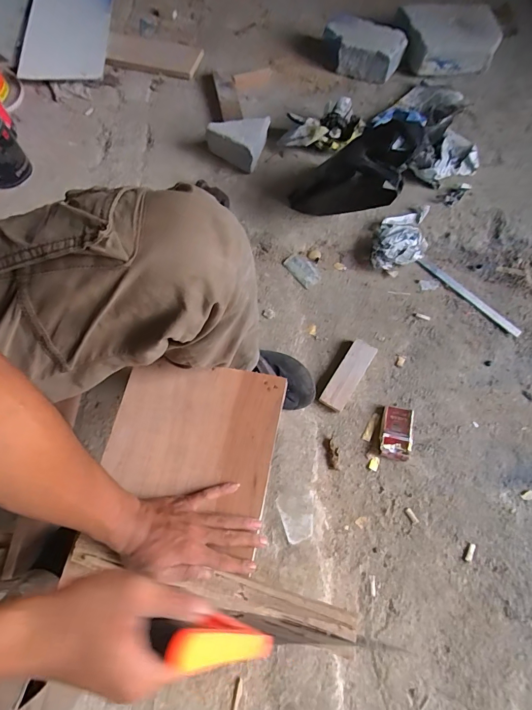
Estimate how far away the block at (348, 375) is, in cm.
77.3
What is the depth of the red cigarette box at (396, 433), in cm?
73.5
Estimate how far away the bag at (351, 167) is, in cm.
80.9
